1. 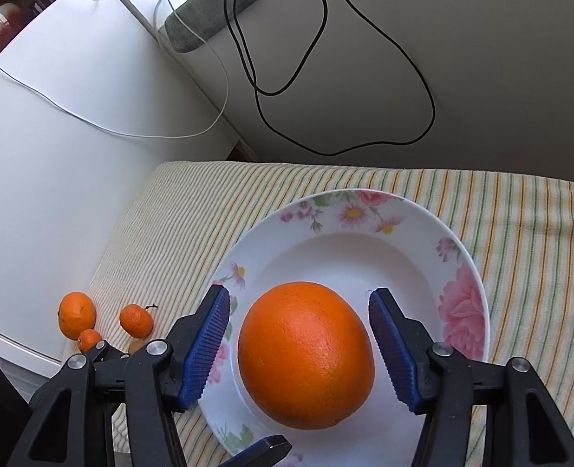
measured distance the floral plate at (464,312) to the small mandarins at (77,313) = 43 cm.
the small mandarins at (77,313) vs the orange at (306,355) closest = The orange.
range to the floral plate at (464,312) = 11 cm.
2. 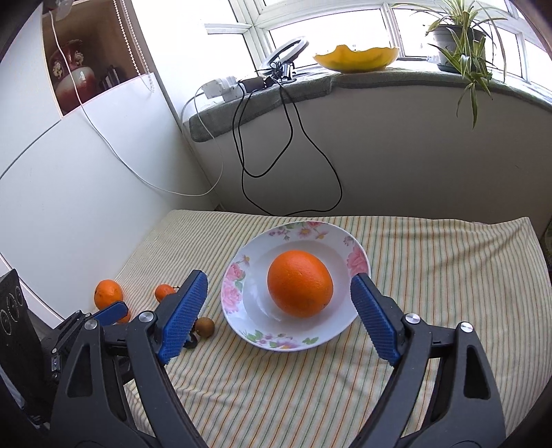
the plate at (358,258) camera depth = 23 cm.
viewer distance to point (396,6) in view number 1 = 22 cm.
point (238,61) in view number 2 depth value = 86 cm.
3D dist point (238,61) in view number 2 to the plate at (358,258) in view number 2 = 109 cm.
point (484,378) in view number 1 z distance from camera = 6 cm.
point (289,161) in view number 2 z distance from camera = 51 cm.
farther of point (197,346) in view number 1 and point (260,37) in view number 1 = Point (260,37) in view number 1.
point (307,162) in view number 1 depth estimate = 57 cm.
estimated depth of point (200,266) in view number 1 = 27 cm.
